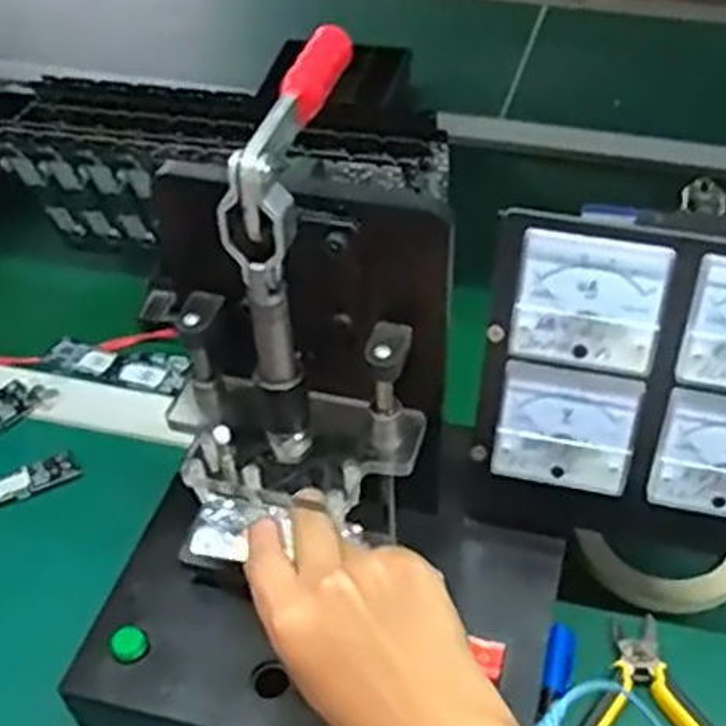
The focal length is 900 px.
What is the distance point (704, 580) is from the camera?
51.2cm

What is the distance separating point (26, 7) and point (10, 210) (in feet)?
1.942

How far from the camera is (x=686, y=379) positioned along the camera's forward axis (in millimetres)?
395

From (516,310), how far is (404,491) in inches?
4.84

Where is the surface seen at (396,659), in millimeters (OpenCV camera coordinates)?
(13, 114, 340)

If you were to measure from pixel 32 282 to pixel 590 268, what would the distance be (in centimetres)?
58.3

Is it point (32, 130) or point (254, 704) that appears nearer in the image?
point (254, 704)

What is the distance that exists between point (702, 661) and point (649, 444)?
178 mm

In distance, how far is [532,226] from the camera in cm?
39.5

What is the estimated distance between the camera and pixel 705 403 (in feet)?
1.317

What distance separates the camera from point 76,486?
0.604 meters

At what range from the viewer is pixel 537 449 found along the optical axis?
42.9 cm

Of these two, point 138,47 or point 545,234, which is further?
point 138,47

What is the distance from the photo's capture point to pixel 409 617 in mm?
350

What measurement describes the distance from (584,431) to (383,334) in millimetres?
111

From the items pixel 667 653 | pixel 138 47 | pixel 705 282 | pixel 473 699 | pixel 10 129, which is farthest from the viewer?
pixel 138 47

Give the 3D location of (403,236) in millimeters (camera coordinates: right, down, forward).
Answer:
(20, -63, 457)

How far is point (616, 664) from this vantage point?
473 mm

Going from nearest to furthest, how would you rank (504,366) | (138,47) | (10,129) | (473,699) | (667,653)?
(473,699) → (504,366) → (667,653) → (10,129) → (138,47)

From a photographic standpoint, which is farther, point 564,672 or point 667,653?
point 667,653

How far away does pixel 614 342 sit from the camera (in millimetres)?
397

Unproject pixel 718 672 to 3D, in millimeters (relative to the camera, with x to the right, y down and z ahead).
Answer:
(206, 179, 502)

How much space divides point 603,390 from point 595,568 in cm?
15.0
